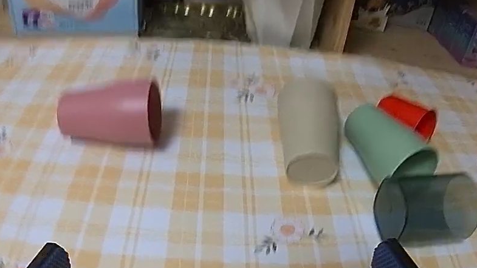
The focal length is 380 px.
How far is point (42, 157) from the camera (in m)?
0.382
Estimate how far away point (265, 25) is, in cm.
62.2
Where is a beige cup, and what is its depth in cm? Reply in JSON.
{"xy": [307, 103], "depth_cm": 38.5}
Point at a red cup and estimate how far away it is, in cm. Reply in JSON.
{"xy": [122, 112], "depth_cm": 36.5}
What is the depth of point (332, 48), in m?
0.613
